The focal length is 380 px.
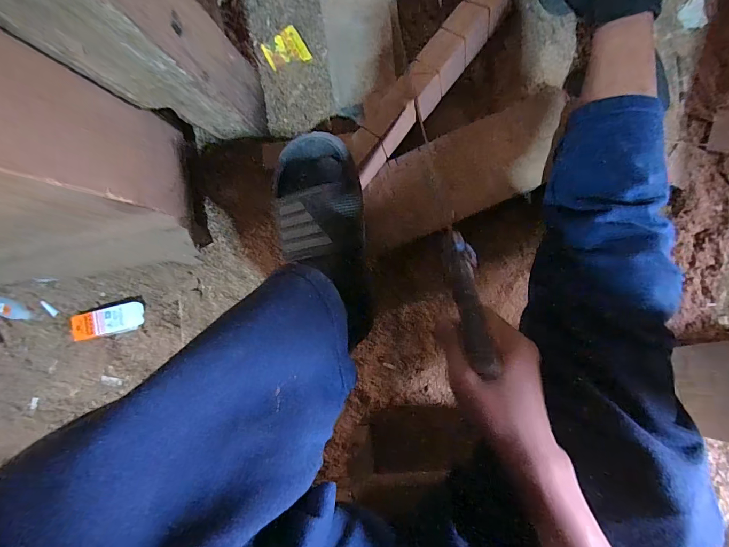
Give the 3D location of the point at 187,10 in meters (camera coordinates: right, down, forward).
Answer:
(-0.190, -0.281, 0.412)

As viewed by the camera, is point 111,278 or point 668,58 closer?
point 668,58

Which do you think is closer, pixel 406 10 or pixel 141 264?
pixel 406 10

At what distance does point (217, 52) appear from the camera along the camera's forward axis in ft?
1.516

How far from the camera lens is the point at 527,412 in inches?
11.00

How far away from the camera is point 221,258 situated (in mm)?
611

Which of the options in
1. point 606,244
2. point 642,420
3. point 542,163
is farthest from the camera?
point 542,163

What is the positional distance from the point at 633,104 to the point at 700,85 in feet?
0.760

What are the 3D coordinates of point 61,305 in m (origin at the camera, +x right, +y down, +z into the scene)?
(-0.508, 0.054, 0.646)

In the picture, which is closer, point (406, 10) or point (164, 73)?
point (164, 73)

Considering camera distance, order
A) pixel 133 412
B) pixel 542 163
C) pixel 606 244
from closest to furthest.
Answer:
pixel 133 412 → pixel 606 244 → pixel 542 163

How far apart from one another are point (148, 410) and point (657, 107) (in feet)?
1.708

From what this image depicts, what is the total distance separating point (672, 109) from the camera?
0.526 m

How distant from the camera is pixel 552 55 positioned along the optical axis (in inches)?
21.34

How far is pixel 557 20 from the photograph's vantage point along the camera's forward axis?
535mm

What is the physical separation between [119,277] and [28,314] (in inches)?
7.96

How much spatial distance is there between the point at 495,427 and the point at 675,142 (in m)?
0.506

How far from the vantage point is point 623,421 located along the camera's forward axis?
0.324 metres

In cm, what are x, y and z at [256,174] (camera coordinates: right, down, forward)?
(-17.0, -15.6, 60.5)

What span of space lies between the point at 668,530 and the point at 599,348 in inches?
5.59

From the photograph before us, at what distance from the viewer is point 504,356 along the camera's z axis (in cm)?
28.9

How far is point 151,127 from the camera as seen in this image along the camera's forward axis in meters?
0.499

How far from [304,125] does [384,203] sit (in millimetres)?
177
